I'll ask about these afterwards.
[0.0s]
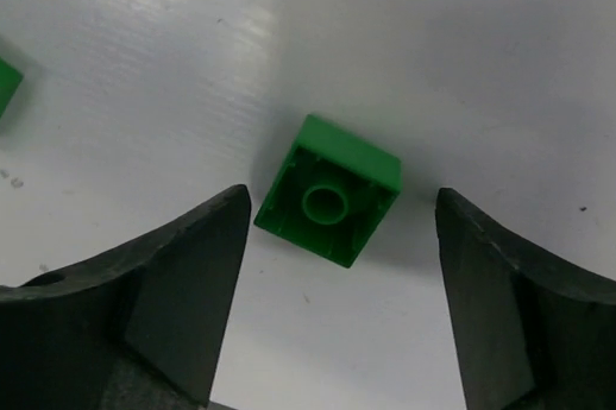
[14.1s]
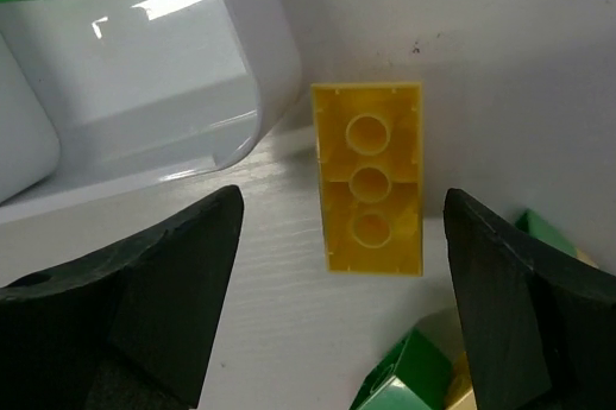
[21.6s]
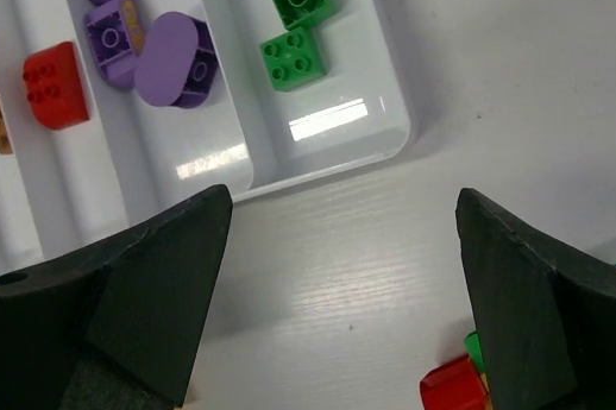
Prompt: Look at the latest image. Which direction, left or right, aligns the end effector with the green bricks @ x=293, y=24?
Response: left

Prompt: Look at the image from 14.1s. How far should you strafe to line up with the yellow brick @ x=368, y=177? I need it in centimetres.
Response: right by 0.9

